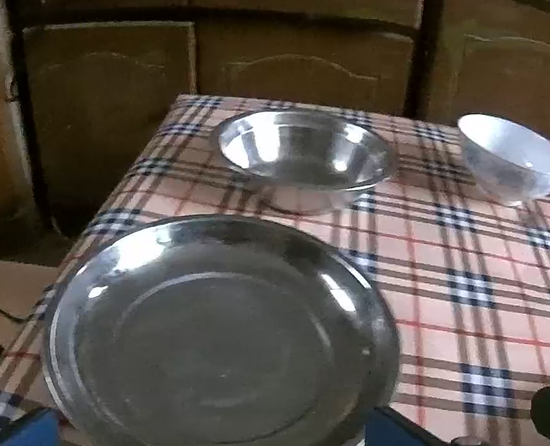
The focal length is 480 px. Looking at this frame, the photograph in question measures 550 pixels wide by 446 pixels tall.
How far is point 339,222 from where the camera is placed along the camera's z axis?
0.42m

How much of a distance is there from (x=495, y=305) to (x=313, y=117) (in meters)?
0.25

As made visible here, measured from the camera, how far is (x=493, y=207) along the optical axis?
472 millimetres

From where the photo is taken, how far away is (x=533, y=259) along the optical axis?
0.40 metres

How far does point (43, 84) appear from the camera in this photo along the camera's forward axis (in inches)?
34.25

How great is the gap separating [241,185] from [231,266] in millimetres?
127

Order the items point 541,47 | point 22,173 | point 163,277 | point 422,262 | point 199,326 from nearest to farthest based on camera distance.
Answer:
1. point 199,326
2. point 163,277
3. point 422,262
4. point 541,47
5. point 22,173

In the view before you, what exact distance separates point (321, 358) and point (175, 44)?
67.2 centimetres

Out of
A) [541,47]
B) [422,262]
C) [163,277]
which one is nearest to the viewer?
[163,277]

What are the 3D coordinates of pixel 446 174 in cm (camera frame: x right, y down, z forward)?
(19.4, -6.0, 51.8)

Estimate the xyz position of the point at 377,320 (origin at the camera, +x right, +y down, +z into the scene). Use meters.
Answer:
(0.066, 0.060, 0.296)

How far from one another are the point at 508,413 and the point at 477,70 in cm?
62.5

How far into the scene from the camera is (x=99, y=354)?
0.26 m

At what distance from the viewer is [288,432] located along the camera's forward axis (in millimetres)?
243

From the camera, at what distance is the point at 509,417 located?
264mm

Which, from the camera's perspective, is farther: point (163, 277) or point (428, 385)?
point (163, 277)

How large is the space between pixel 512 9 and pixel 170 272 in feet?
2.27

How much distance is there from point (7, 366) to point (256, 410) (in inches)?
6.10

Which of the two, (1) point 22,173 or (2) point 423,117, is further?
(1) point 22,173

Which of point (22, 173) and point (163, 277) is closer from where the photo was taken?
point (163, 277)

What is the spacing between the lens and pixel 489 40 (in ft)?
2.28

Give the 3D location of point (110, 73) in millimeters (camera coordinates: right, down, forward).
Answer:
(-298, -293, 836)

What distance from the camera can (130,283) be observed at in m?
0.31
